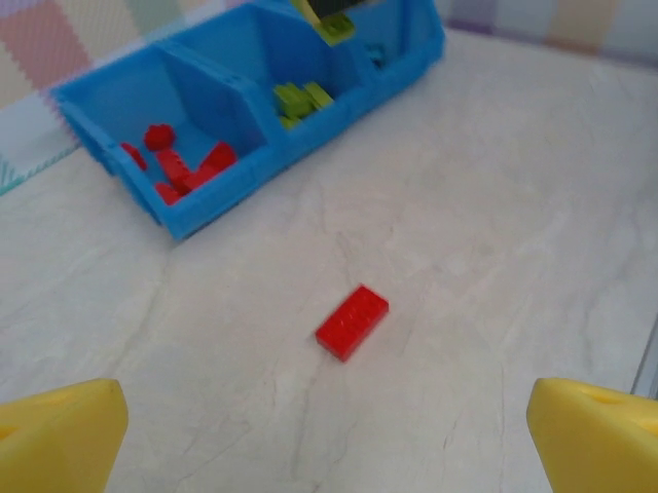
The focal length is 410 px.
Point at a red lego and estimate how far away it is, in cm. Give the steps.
Location: (158, 139)
Endpoints: (144, 138), (175, 138)
Apparent span = 175 - 144 = 31 px
True span ≈ 4.0 cm
Depth = focal length · true span / apparent span = 410 · 4.0 / 31 = 52.9 cm
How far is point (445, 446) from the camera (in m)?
0.293
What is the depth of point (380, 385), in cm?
32.6
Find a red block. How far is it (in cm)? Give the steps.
Location: (343, 331)
Endpoints: (328, 349), (375, 294)
Apparent span = √((375 - 328)² + (349 - 294)²) = 72 px
True span ≈ 6.4 cm
Depth = focal length · true span / apparent span = 410 · 6.4 / 72 = 36.4 cm
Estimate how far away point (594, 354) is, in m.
0.322
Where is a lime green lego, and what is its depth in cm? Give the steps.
Location: (295, 103)
Endpoints: (278, 105), (308, 95)
Apparent span = √((308 - 278)² + (105 - 95)²) = 32 px
True span ≈ 4.2 cm
Depth = focal length · true span / apparent span = 410 · 4.2 / 32 = 53.8 cm
